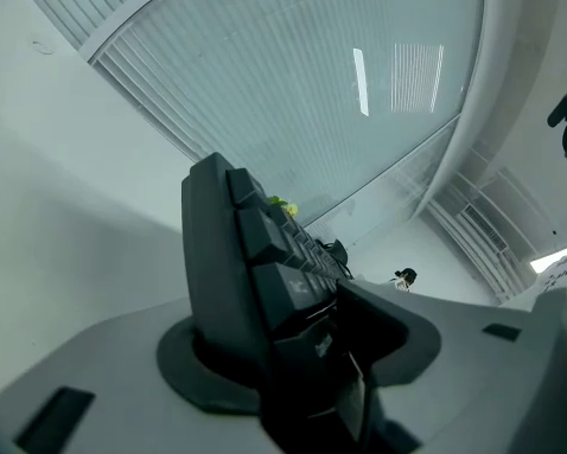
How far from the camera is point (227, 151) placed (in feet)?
1.406

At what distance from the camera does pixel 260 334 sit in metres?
0.061

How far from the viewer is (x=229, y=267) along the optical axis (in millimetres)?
67

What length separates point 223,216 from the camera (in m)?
0.075

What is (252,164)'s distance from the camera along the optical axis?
49.5 cm

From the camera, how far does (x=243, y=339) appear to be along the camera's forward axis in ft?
0.195

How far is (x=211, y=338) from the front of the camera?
0.062m

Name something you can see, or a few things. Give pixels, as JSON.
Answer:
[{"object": "keyboard", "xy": [254, 275]}]
